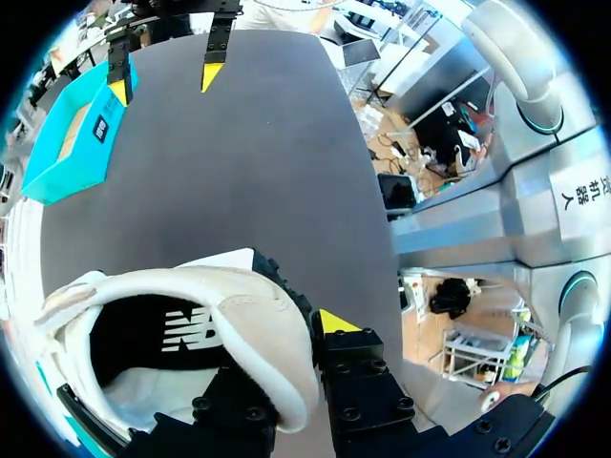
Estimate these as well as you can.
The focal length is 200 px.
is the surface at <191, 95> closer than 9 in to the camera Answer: No
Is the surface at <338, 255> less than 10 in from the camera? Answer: No
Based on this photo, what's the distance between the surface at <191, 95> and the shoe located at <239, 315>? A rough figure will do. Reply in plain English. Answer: Straight line: 21 in.
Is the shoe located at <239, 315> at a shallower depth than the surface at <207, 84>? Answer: Yes
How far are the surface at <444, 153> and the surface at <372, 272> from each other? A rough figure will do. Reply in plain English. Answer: My estimate is 71 in.
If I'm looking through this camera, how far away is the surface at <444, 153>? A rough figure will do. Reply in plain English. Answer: I'd say 57 in.
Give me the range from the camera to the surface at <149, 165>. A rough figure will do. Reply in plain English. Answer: That's 12 in.
